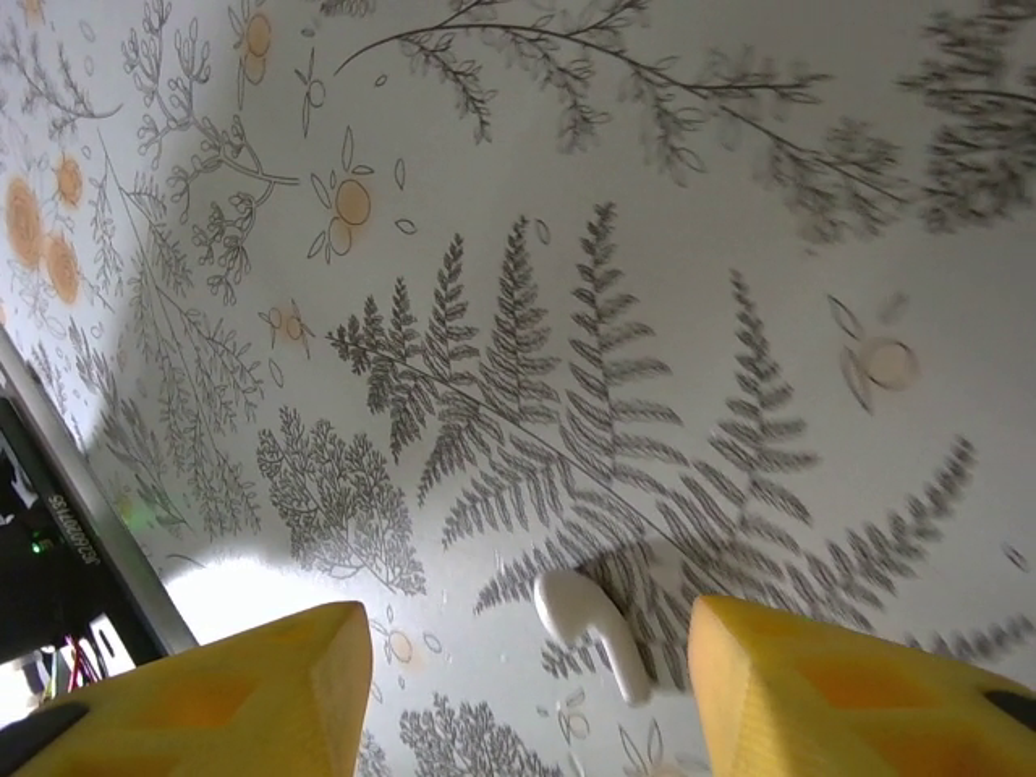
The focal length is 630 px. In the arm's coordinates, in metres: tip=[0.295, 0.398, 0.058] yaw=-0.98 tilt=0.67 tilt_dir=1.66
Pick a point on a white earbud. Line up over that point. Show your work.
White earbud: at (573, 606)
Where the gripper would land: (648, 538)
Gap right in the picture: about -0.014 m
Gap up in the picture: about -0.015 m
Picture right, in the arm's axes = (cos(yaw), sin(yaw)) = (cos(-0.98), sin(-0.98)) = (0.557, -0.830)
Picture up, in the arm's axes = (-sin(yaw), cos(yaw)) = (0.830, 0.557)
Move = gap right * picture right + gap up * picture up = -0.014 * (0.557, -0.830) + (-0.015) * (0.830, 0.557) = (-0.020, 0.003) m
Goal = tip + move = (0.295, 0.398) + (-0.020, 0.003) = (0.275, 0.401) m
Length of the move = sqrt((-0.020)^2 + 0.003^2) = 0.02022 m
Lined up before moving (within 0.02 m)? 0.02022 >= 0.02, so no
